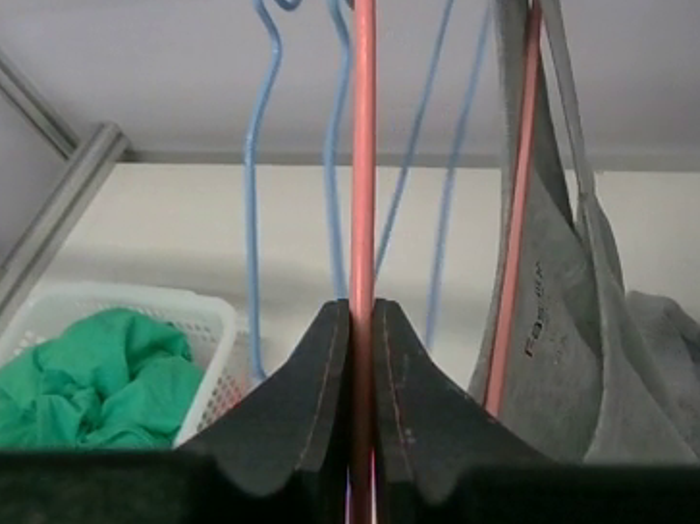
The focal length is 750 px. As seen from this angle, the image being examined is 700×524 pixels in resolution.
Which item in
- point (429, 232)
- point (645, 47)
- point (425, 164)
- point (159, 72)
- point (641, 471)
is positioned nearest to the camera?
point (641, 471)

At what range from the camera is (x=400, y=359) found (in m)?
0.11

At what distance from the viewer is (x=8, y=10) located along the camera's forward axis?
2.878 feet

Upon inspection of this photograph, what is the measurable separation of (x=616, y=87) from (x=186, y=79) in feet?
1.58

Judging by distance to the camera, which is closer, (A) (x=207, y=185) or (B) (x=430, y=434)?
(B) (x=430, y=434)

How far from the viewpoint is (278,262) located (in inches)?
31.72

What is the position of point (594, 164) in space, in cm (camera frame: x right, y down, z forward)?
(24.2, -9.7, 73.5)

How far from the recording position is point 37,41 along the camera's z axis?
91.0cm

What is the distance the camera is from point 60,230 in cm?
96.7

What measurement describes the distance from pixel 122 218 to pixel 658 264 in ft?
2.09

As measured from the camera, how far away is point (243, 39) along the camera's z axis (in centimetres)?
78.1

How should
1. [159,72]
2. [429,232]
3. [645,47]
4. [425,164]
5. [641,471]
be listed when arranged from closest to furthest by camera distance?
[641,471], [645,47], [429,232], [425,164], [159,72]

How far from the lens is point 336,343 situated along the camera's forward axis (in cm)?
12.0

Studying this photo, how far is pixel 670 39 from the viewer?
1.986 feet

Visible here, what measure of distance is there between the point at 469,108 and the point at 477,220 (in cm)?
11.4

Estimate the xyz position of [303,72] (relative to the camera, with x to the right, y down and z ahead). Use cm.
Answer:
(-4.9, -20.2, 79.2)

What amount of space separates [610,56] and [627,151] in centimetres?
12.0

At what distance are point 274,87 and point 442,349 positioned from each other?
35.3 centimetres

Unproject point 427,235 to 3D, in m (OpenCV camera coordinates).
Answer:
(0.077, -0.027, 0.753)

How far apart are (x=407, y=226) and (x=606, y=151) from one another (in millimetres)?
212

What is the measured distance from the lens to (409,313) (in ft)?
2.32

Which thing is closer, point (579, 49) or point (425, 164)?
point (579, 49)

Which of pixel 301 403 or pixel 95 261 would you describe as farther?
pixel 95 261
